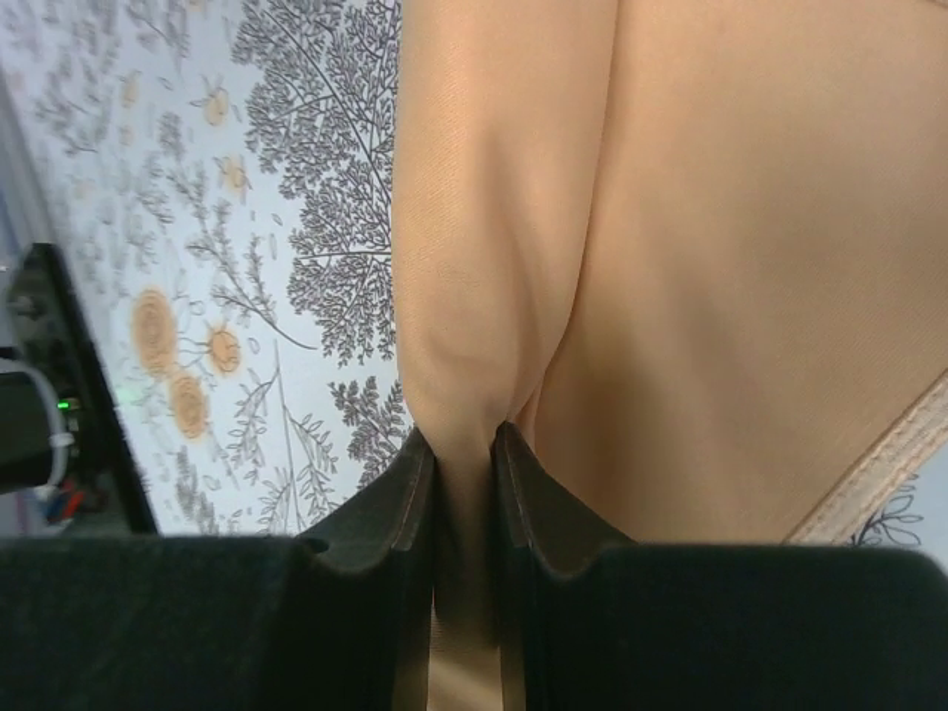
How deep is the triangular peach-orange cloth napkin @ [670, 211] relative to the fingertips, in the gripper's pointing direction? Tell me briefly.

Something like 2.7 centimeters.

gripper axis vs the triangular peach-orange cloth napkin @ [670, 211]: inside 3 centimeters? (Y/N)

N

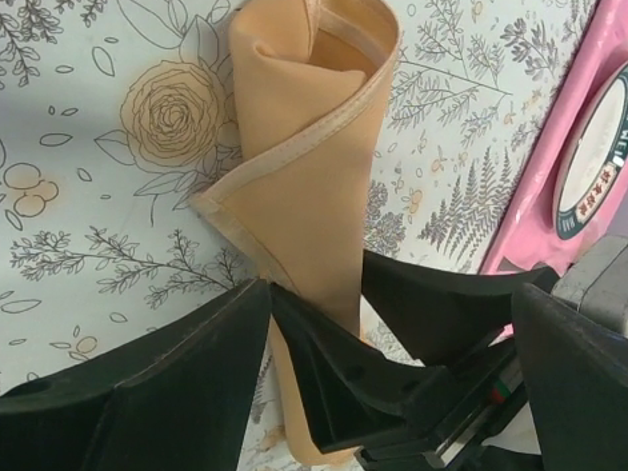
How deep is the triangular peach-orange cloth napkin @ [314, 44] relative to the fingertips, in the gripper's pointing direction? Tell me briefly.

Something like 10.5 centimeters.

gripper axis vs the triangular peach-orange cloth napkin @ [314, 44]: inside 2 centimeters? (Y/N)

N

